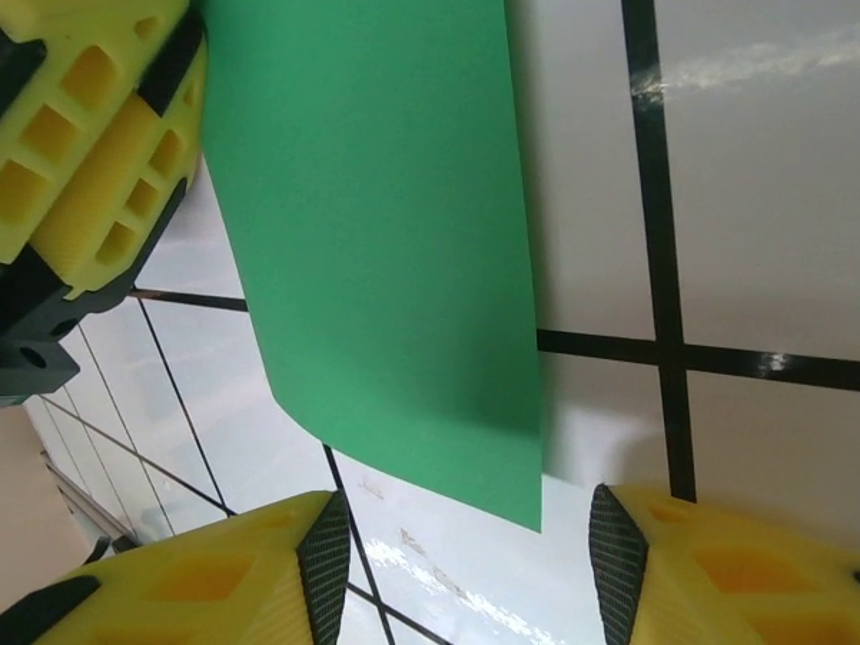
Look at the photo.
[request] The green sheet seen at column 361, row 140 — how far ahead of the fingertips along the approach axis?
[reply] Roughly 0.037 metres ahead of the tips.
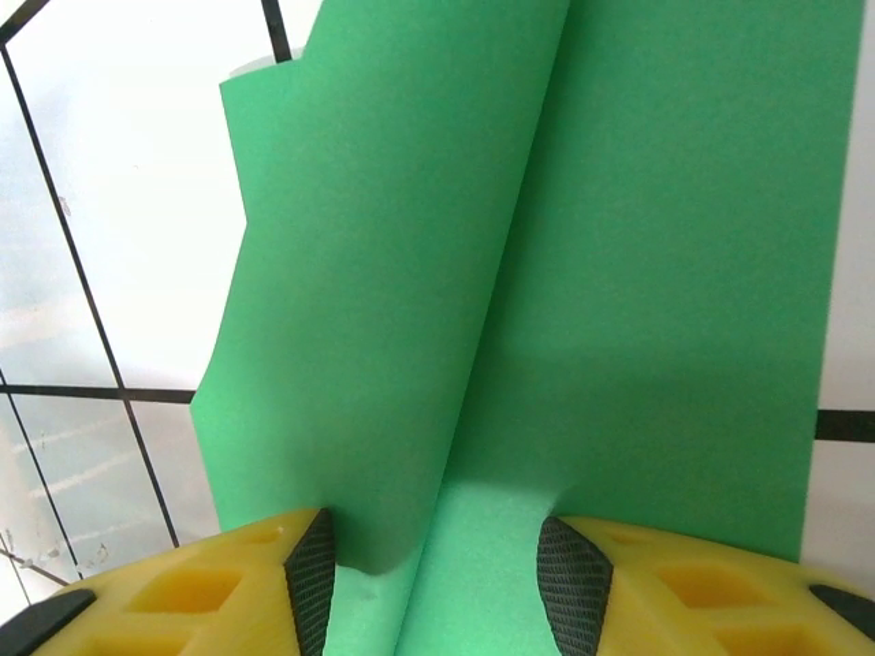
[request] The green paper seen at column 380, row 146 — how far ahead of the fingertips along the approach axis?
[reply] Roughly 0.009 metres ahead of the tips.
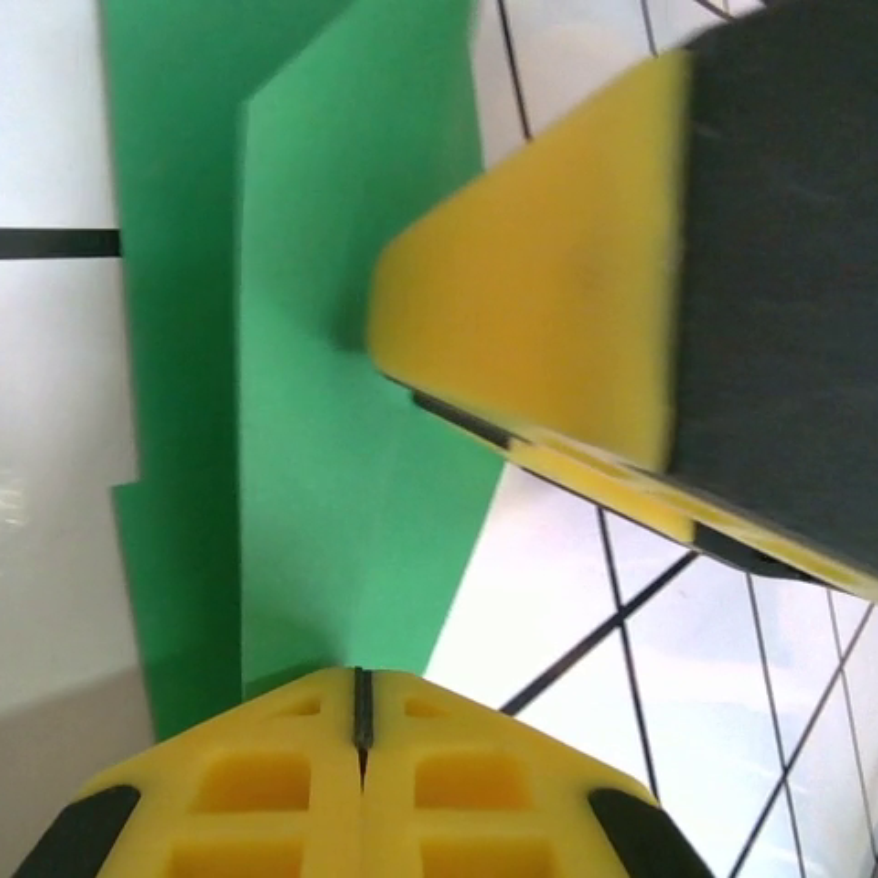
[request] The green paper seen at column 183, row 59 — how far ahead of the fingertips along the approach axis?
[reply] Roughly 0.058 metres ahead of the tips.
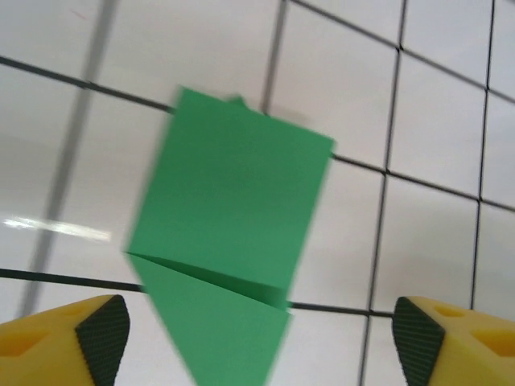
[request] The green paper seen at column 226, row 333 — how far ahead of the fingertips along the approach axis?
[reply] Roughly 0.049 metres ahead of the tips.
